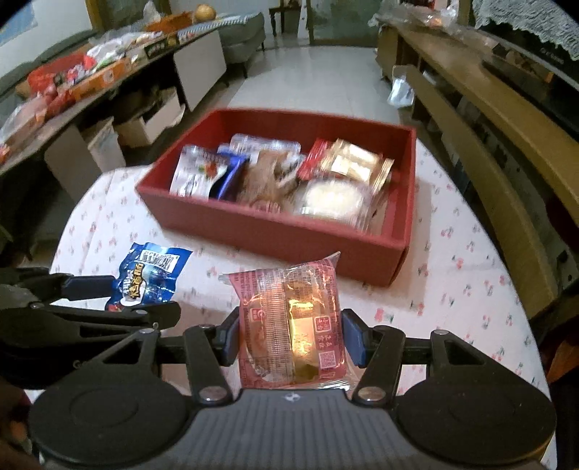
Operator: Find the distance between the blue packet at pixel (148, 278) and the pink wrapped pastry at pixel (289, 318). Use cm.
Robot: about 12.2 cm
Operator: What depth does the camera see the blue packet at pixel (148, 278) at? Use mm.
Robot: about 182 mm
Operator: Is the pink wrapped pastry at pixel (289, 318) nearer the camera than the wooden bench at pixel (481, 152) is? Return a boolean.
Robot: true
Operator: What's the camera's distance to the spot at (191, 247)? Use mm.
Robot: about 296 mm
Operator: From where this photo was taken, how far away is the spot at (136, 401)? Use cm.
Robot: about 4.6 cm
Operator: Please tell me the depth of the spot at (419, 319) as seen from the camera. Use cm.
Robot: about 22.8 cm
